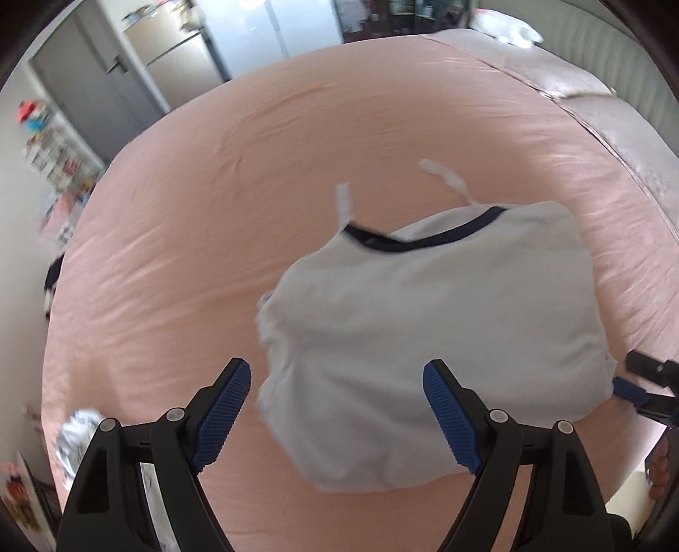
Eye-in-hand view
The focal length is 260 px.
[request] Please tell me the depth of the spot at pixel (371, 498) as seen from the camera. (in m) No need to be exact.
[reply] That's 0.19 m.
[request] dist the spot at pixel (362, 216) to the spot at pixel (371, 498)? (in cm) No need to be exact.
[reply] roughly 30 cm
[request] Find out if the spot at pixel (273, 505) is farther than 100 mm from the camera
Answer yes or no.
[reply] yes
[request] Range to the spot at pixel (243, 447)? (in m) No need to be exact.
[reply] Depth: 0.21 m.
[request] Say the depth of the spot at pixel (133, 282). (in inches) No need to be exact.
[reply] Close to 11 in.
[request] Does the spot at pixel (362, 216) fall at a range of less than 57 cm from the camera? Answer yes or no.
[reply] yes
